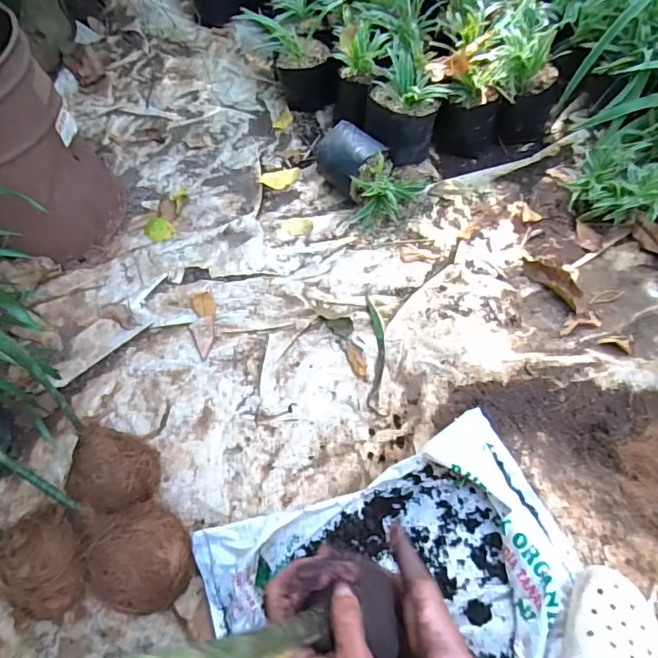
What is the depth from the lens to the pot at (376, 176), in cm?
98.7
